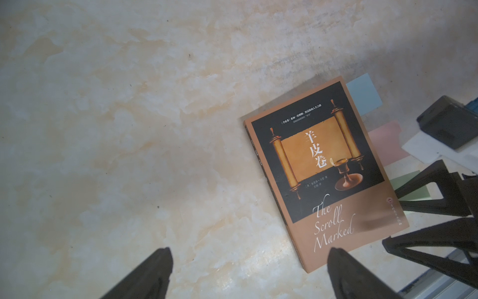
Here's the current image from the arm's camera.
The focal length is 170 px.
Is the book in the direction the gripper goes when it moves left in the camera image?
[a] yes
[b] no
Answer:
b
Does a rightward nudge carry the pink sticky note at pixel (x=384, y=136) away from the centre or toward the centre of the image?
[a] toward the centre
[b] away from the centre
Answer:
b
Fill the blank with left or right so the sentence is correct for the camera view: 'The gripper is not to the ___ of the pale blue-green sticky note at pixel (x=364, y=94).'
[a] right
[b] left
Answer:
a
